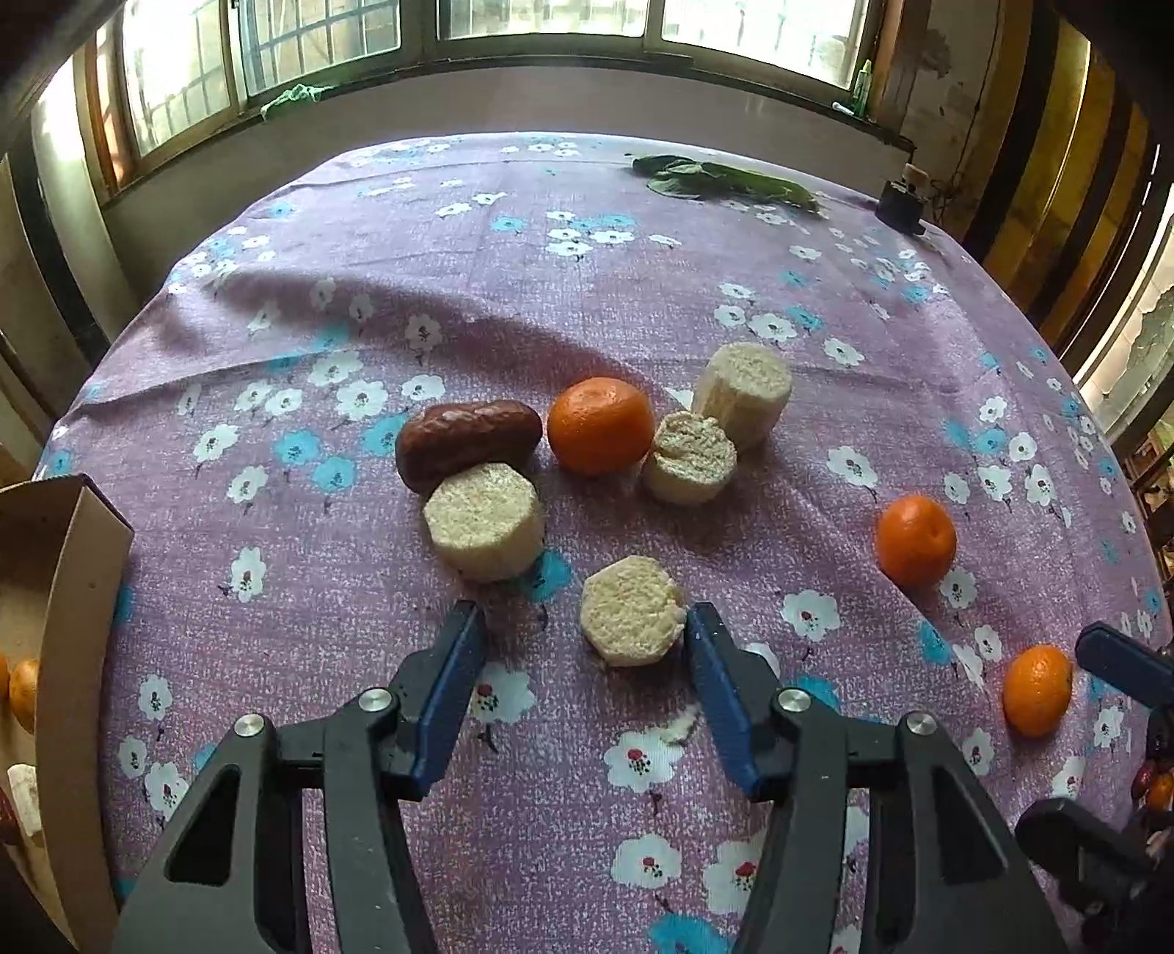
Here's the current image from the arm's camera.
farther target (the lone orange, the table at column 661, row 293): the table
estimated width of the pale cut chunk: 2.8cm
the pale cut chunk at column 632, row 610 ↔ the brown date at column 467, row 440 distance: 6.9cm
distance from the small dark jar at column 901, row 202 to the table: 44.4cm
